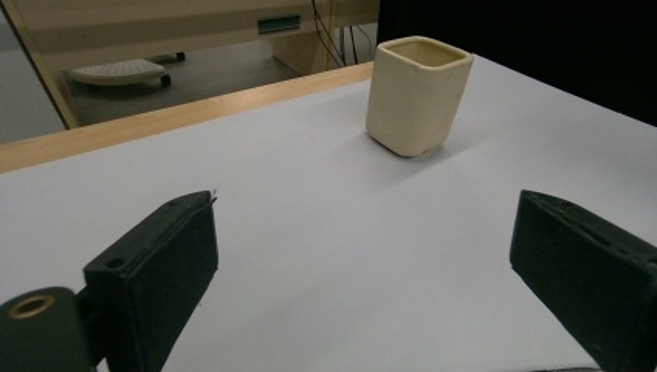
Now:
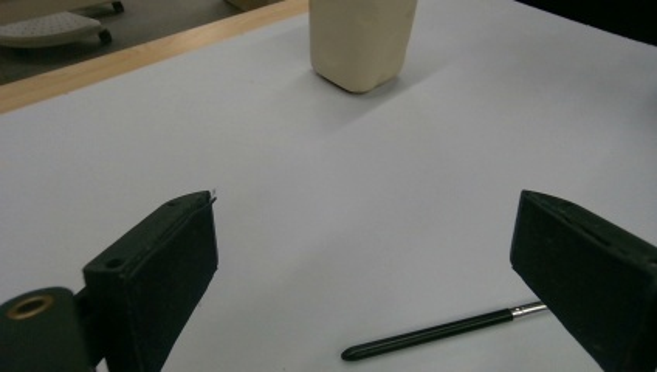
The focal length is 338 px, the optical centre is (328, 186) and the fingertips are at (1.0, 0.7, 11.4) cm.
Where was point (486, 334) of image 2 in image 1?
out of view
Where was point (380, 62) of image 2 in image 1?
[428, 132]
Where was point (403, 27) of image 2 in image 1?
[452, 104]
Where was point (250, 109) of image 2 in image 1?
[309, 162]
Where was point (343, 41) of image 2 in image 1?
[399, 112]
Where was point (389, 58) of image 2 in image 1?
[437, 129]
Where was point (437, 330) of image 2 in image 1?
out of view
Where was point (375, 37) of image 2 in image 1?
[428, 112]
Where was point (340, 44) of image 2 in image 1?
[395, 114]
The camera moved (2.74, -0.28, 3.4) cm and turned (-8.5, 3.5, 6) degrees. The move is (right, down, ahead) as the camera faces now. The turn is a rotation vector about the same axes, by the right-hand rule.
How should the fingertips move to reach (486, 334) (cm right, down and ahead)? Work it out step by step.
In image 1: out of view, so can't triangulate
Depth ≈ 19.5 cm
Right of the camera ≈ 9.2 cm
Down from the camera ≈ 8.7 cm
From the fingertips = (right, down, depth) - fingertips = (9.2, 8.7, 19.5) - (1.0, 0.7, 11.4) = (8.2, 8.0, 8.1) cm
Between the fingers? no
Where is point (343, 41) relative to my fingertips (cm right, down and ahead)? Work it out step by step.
In image 1: (399, 112)
Lens distortion: small
With the camera's turn undone = (399, 112) rotated by (8.5, -3.5, -6) degrees = (369, 52)
Shift in x = 369 - 343 = 26 px
Pixels from centre = 369 - 328 = 41 px
Depth = (focal length · move right - pixels from centre · move ahead) / shift = (338 · 2.74 - 41 · 3.4) / 26 = (926.12 - 139.4) / 26 = 786.72 / 26 = 30.3 cm
Right of the camera = (x - centre x) · depth / focal length = (343 - 328) · 30.3 / 338 = 1.3 cm
Down from the camera = (y - centre y) · depth / focal length = (41 - 186) · 30.3 / 338 = -13.0 cm
From the fingertips = (right, down, depth) - fingertips = (1.3, -13.0, 30.3) - (1.0, 0.7, 11.4) = (0.3, -13.7, 18.9) cm
Between the fingers? no
